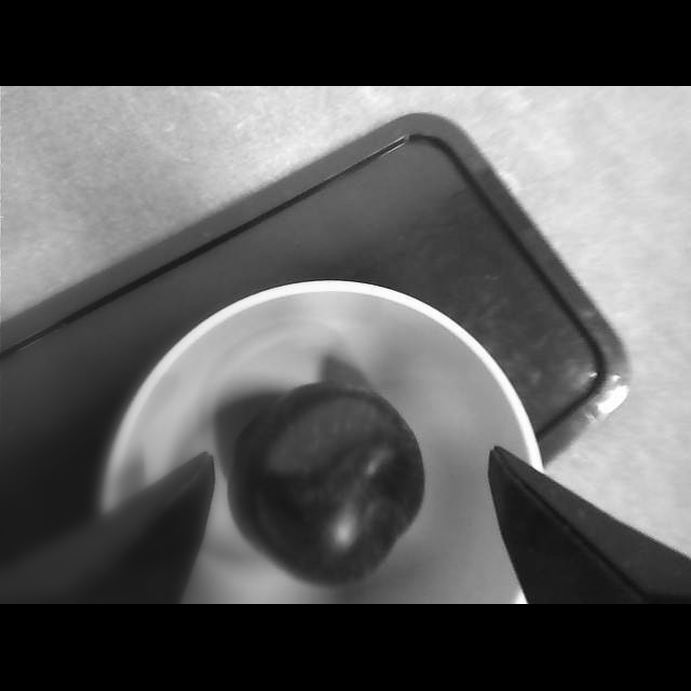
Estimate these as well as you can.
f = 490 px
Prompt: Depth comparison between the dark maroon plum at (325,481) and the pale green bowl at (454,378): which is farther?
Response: pale green bowl

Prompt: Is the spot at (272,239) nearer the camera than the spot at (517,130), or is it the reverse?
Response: spot at (272,239)

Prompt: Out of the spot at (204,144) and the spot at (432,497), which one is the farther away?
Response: spot at (204,144)

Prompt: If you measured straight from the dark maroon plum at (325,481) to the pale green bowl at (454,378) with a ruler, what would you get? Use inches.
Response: 2.2

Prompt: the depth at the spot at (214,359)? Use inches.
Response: 6.2

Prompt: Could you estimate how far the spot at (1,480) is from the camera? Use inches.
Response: 6.8

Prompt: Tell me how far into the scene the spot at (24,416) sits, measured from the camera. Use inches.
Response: 7.0

